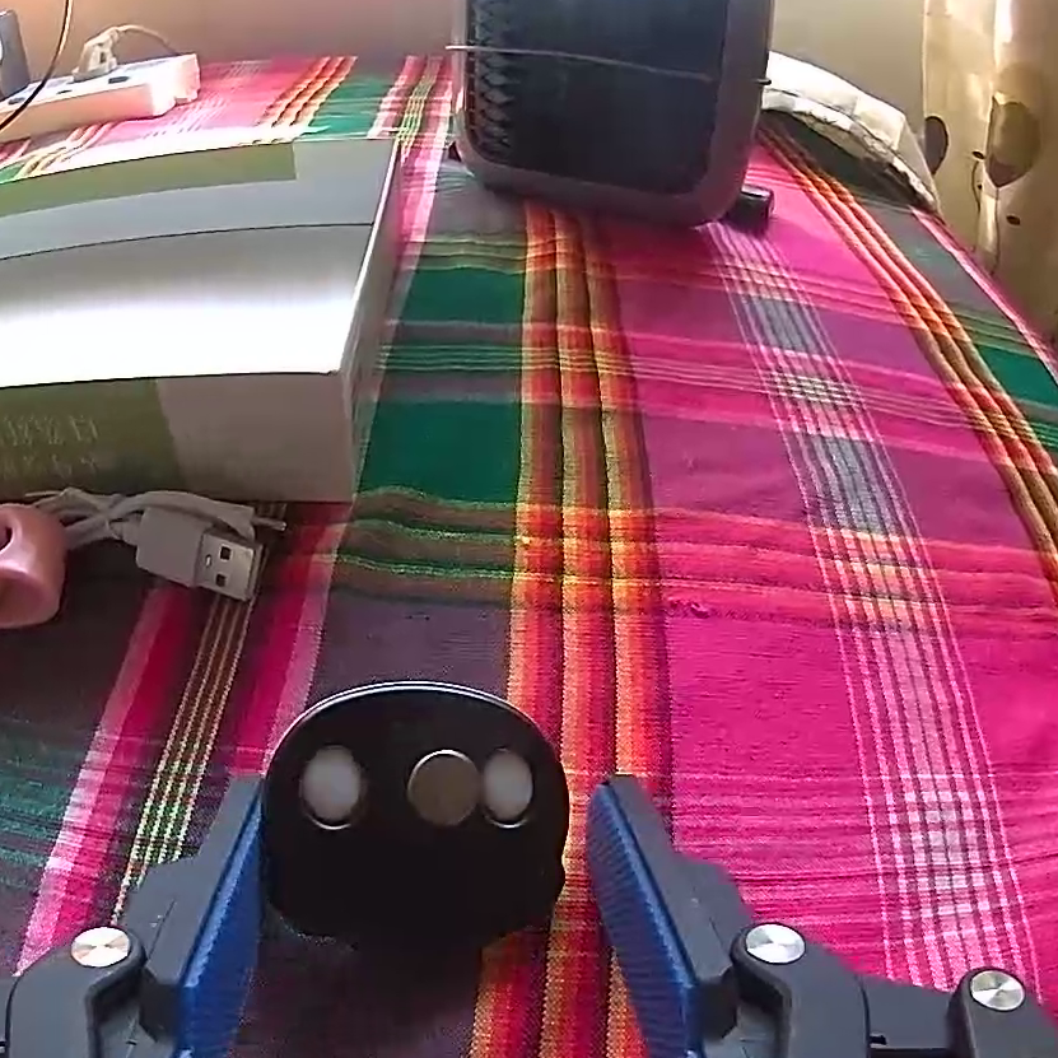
If this photo were flipped vertically, which side would the power strip located at 153,85 be on, right or left?
(1) right (2) left
Answer: (2) left
Turned upside down by a half turn, would the image show the power strip located at 153,85 in its left half?
(1) yes (2) no
Answer: (2) no
A scan reads the image's pixels row by row starting from the top. Which does it reach first, the black oval remote located at 415,804 or the power strip located at 153,85?
(1) the black oval remote (2) the power strip
Answer: (2) the power strip
Suppose a lens blur is added that grows stronger with distance from the camera. Which of the power strip located at 153,85 or the black oval remote located at 415,804 would be less blurred?
(1) the black oval remote (2) the power strip
Answer: (1) the black oval remote
